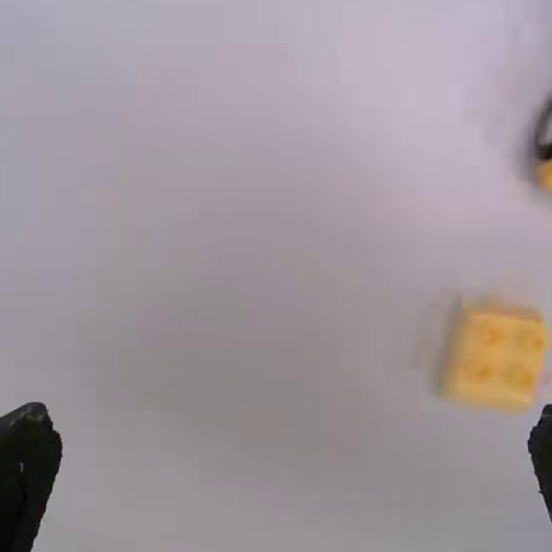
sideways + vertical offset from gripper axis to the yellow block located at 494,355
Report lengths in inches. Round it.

3 right and 2 down

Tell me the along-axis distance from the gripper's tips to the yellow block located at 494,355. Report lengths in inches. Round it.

4

